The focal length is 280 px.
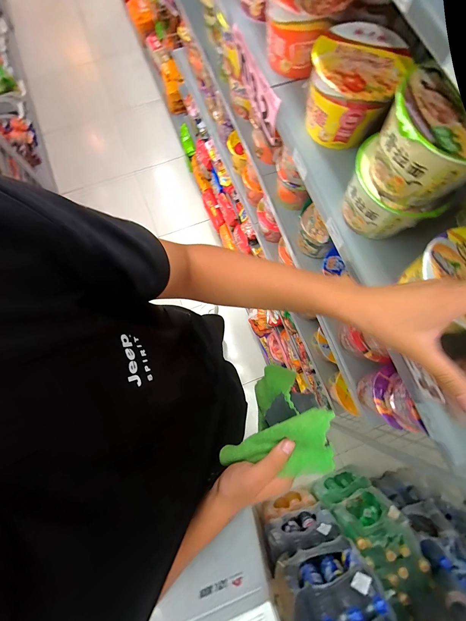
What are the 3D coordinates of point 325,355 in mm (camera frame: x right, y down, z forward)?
(276, 133, 829)

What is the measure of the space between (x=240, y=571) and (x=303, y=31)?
120.9 centimetres

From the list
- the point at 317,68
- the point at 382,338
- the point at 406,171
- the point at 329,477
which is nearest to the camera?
the point at 382,338

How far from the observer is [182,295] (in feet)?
1.301

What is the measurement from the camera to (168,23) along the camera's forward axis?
1.490 meters

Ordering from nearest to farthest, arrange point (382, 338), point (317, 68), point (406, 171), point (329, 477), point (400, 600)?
point (382, 338), point (406, 171), point (317, 68), point (400, 600), point (329, 477)

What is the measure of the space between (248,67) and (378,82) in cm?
27.9

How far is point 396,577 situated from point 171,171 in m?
2.297

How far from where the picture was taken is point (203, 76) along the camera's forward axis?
994mm

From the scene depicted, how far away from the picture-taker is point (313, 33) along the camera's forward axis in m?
0.458

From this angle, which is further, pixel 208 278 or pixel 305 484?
pixel 305 484

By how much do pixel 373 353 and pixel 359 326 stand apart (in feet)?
1.055

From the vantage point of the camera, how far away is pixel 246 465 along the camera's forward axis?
0.328m

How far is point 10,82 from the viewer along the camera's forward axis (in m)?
1.661

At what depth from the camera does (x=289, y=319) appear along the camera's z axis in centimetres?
101.5

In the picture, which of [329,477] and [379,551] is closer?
[379,551]

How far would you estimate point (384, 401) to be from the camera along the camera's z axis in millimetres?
549

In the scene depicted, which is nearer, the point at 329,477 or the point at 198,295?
the point at 198,295

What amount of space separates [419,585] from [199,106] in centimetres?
202.3

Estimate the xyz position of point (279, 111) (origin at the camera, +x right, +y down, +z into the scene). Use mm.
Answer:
(84, -362, 504)

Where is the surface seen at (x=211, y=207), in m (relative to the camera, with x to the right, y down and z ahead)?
(-0.111, -0.544, 1.467)

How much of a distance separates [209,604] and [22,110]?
252.8cm

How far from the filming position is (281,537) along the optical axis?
3.324 feet
